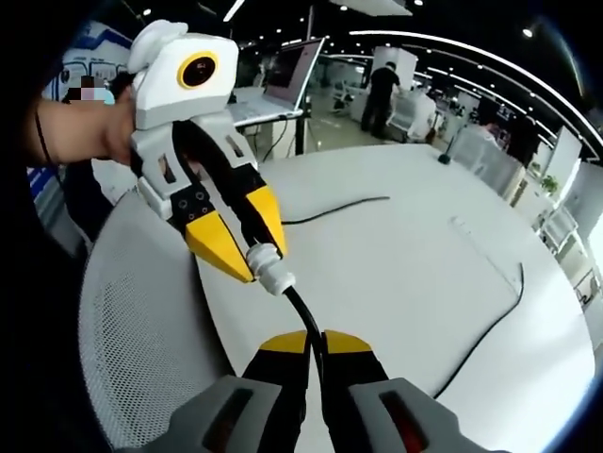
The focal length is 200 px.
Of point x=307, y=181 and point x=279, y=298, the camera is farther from point x=307, y=181.
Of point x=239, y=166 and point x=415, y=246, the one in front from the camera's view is point x=239, y=166.
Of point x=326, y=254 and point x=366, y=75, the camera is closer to point x=326, y=254.
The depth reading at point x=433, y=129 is 92.8 inches.
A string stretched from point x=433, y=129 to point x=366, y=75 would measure 115.3 inches.
